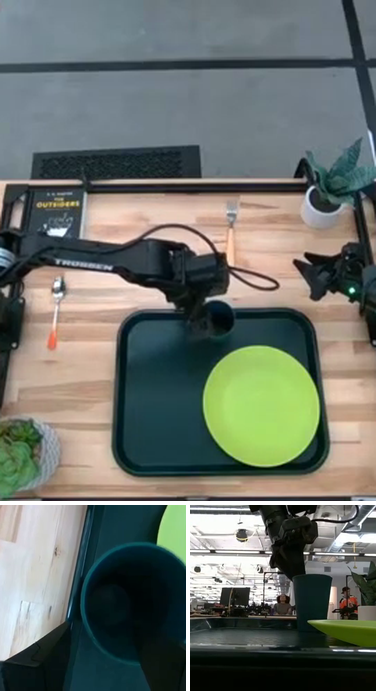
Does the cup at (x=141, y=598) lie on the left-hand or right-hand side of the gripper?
right
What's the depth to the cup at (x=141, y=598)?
18.6 cm
